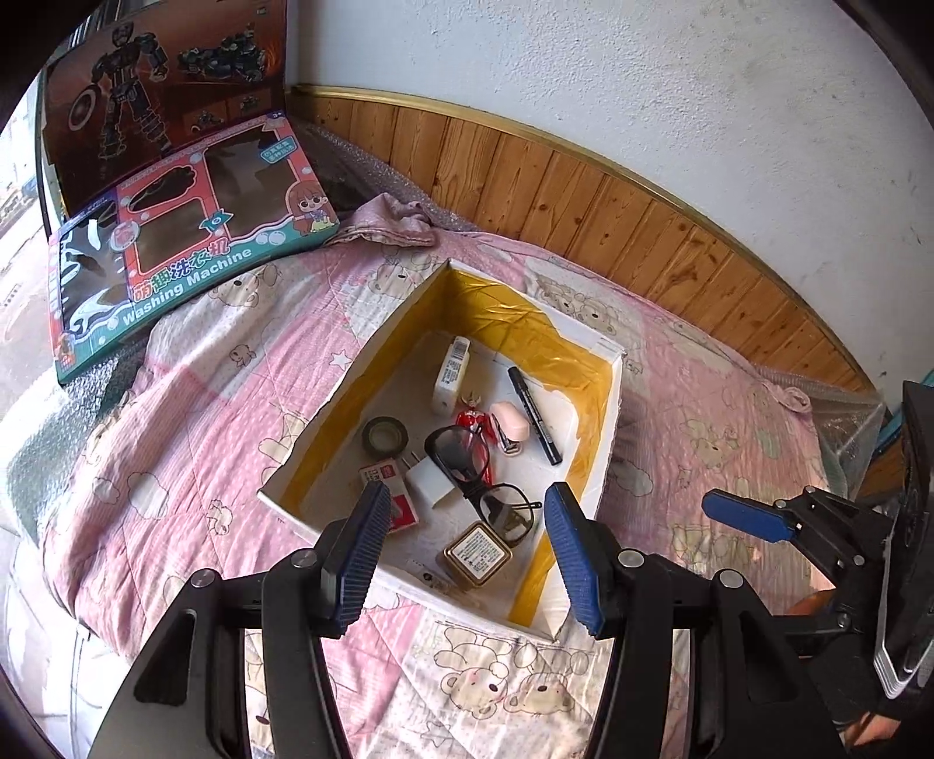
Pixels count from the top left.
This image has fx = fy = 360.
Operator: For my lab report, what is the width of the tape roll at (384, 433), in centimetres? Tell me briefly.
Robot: The tape roll at (384, 433) is approximately 4.9 centimetres in width.
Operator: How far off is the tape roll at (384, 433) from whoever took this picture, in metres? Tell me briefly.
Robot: The tape roll at (384, 433) sits 0.373 metres from the camera.
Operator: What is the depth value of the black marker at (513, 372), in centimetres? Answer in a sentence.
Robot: From where the picture was taken, the black marker at (513, 372) is about 45.2 centimetres away.
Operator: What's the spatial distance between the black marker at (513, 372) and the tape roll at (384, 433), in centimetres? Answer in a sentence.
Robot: The estimated distance from the tape roll at (384, 433) to the black marker at (513, 372) is 18.1 centimetres.
